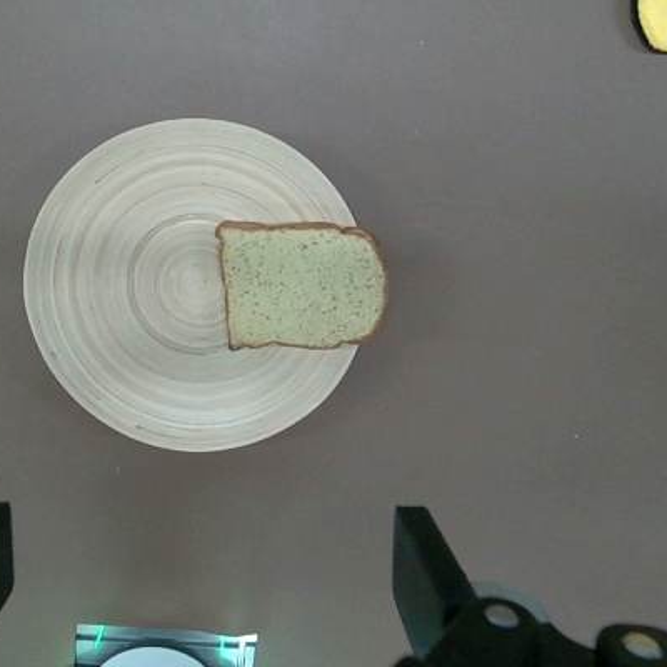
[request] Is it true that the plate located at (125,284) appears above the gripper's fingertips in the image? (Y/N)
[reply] Y.
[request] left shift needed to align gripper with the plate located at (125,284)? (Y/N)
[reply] Y.
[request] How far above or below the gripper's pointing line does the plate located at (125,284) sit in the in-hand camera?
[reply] 1.6 centimeters up.
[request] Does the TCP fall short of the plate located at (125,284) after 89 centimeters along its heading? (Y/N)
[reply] N.
